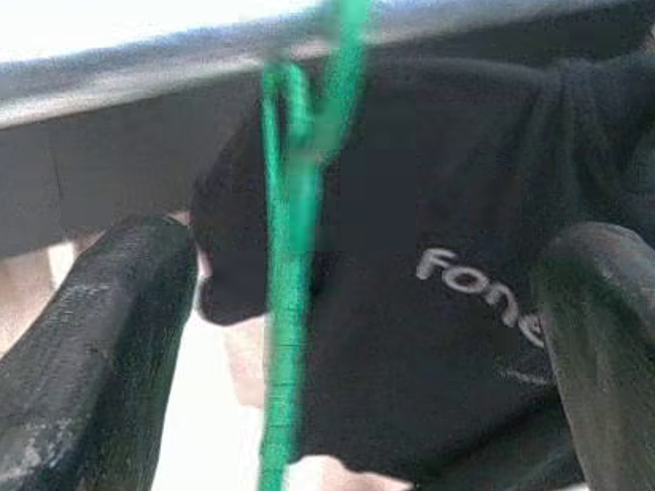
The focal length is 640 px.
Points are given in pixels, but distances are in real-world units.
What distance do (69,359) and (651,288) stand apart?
0.07 m

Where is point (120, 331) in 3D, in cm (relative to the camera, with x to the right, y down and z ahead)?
(-2.2, 0.9, 6.9)

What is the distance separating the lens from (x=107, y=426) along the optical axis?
0.06 metres

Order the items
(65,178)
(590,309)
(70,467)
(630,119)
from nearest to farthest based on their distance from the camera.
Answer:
(70,467) < (590,309) < (630,119) < (65,178)

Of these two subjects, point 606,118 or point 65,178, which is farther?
point 65,178

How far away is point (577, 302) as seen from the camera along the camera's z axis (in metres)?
0.09

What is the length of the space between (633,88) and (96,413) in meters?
0.29

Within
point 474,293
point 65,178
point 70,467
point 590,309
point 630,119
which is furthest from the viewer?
point 65,178

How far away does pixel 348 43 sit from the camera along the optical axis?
0.09 metres

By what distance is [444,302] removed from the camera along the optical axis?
42.3 cm

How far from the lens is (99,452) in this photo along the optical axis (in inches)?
2.45

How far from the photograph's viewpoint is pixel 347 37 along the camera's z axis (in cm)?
8.9

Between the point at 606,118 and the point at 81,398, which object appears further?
the point at 606,118

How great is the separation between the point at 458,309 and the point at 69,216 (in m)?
0.55

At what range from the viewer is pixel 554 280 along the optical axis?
0.10 meters

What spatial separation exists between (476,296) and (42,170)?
0.53 meters

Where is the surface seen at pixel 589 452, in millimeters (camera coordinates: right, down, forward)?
(35, 28, 86)

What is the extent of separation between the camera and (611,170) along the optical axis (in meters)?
0.30

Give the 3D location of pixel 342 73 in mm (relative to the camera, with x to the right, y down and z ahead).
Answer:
(2, -25, 91)

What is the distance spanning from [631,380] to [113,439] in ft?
0.19

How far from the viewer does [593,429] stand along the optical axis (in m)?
0.09

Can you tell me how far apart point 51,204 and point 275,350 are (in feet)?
2.29

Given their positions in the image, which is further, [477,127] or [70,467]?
[477,127]
